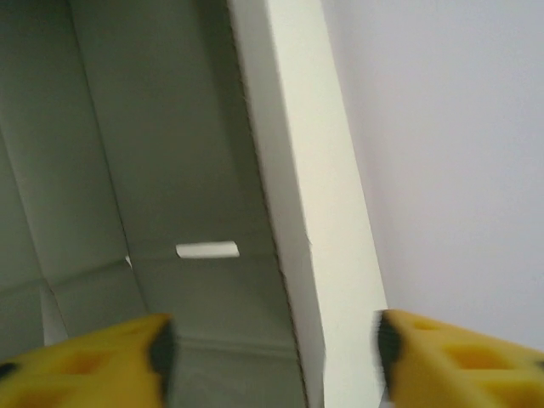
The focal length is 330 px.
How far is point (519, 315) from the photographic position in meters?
0.472

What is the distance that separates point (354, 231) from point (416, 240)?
0.114m

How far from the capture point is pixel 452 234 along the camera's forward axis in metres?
0.479

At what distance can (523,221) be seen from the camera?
1.367 ft

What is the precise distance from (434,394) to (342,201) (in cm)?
39.1

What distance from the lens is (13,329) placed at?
138mm

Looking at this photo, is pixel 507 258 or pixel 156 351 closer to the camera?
pixel 156 351

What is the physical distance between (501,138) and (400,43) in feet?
0.544

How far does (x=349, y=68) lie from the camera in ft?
1.475

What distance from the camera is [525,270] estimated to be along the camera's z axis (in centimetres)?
44.0

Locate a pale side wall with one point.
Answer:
[314, 238]

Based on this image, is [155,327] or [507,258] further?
[507,258]

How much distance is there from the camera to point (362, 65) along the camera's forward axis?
0.441 metres

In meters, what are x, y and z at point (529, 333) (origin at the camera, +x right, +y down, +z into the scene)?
(0.371, 0.188, 0.476)

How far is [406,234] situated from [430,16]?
30.0 centimetres

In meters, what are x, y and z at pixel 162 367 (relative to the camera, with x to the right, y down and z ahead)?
(-0.029, 0.043, 0.086)

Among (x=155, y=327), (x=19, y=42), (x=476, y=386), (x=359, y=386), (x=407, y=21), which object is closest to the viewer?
(x=476, y=386)

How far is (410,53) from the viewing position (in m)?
0.406
